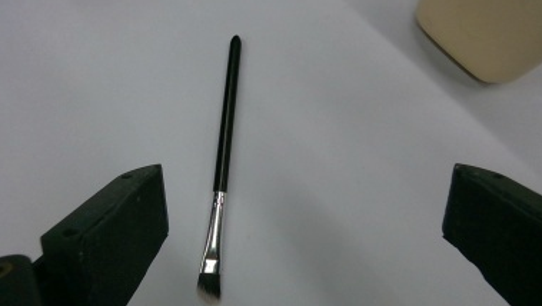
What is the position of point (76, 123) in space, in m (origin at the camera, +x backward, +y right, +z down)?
(-0.173, -0.107, -0.016)

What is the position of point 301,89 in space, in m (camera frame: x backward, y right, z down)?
(-0.191, 0.019, -0.039)

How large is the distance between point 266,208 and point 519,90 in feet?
0.618

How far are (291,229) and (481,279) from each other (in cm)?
10.4

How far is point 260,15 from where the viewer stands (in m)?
0.209

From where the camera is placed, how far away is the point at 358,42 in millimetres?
208

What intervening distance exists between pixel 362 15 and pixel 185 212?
0.176 meters

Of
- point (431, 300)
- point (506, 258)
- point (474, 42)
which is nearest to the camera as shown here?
point (506, 258)

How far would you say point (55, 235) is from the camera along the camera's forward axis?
5.9 cm

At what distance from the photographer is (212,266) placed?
151 mm

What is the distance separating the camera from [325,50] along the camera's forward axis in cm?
20.3

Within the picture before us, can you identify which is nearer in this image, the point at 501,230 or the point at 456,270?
the point at 501,230

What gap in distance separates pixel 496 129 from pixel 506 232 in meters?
0.151

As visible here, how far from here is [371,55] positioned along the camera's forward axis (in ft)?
0.671

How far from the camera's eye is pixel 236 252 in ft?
0.508

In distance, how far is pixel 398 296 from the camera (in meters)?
0.153

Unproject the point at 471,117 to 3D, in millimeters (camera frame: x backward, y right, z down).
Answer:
(-193, 127, -22)

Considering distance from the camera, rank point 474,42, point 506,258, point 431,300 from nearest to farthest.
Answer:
point 506,258 < point 431,300 < point 474,42

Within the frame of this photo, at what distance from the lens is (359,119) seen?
187 millimetres

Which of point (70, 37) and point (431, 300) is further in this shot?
point (70, 37)

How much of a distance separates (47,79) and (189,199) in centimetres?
11.0

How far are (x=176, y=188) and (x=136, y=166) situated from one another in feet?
0.082

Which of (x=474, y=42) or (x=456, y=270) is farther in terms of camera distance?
(x=474, y=42)
